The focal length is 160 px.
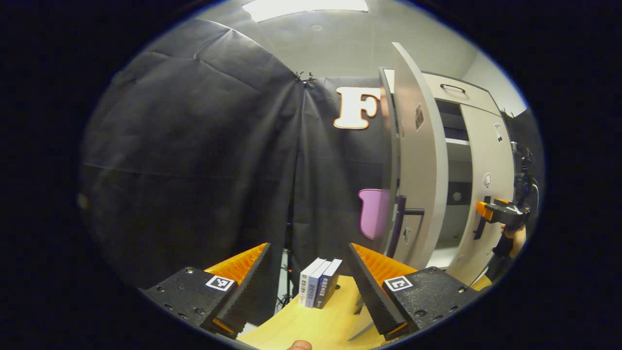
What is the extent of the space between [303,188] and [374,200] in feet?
1.186

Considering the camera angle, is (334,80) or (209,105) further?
(334,80)

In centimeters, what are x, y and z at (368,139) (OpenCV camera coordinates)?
(28.4, -21.0, 70.1)

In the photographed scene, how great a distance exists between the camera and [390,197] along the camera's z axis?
35.6 centimetres

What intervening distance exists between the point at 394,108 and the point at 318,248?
825 millimetres

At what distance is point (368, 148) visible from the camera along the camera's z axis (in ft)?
2.312

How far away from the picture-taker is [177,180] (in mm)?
297

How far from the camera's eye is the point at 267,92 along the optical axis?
1.820ft

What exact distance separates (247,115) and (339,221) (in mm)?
694

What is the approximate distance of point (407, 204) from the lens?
0.244 meters

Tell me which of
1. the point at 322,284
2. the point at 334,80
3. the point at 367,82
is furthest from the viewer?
the point at 334,80

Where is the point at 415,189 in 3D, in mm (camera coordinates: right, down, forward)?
(166, 22, 203)

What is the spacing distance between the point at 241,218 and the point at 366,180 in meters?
0.583

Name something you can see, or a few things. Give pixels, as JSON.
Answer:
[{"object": "wooden table", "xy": [316, 325]}]

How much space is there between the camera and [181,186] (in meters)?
0.308

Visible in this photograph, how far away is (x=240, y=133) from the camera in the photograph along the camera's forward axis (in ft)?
1.558

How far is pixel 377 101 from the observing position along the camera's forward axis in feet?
2.176

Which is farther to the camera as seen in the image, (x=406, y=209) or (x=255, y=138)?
(x=255, y=138)
